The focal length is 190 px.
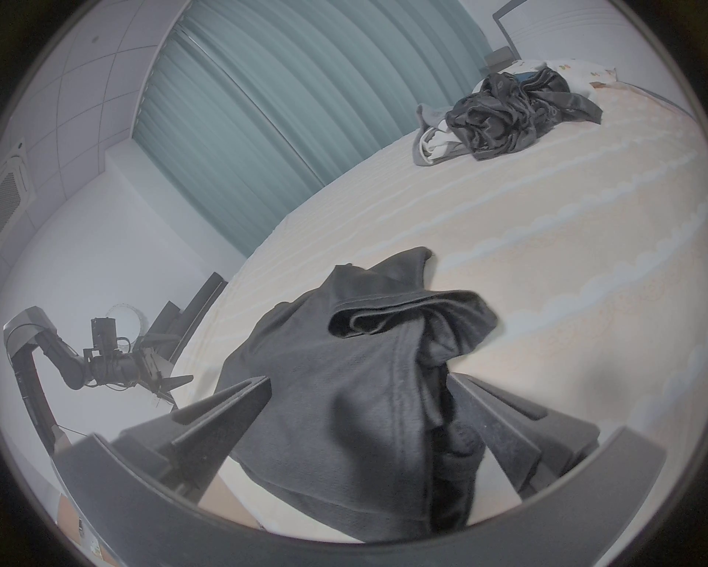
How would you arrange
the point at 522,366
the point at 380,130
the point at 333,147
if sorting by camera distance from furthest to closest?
the point at 333,147
the point at 380,130
the point at 522,366

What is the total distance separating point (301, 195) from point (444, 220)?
5.895 feet

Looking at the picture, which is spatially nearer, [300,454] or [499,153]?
[300,454]

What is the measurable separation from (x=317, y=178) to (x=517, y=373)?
5.976ft

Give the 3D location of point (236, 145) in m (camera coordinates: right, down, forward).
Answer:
(-1.094, -1.296, 1.359)

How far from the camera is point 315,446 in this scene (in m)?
0.099

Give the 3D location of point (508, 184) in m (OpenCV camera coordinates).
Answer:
(0.180, -0.116, 0.167)

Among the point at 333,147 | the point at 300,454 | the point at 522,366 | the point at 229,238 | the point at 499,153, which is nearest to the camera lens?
the point at 522,366

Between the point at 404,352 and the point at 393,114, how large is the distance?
1.611 meters

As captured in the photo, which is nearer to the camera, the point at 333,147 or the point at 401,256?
the point at 401,256

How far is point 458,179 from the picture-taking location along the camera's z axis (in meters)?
0.240

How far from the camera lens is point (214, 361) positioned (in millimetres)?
364

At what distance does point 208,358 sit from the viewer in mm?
406

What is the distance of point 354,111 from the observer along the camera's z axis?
1.103 meters

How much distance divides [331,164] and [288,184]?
48.3 centimetres

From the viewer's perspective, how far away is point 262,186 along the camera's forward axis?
167.4 centimetres

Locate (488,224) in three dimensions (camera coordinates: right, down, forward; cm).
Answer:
(12.8, -5.6, 15.3)

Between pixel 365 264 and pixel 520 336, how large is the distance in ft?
0.594

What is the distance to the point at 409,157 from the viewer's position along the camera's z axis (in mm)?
490

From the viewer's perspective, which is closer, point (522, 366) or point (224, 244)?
point (522, 366)

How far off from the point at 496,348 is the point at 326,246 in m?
0.331

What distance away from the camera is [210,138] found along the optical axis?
4.295 ft

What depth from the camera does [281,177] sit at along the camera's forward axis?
62.40 inches
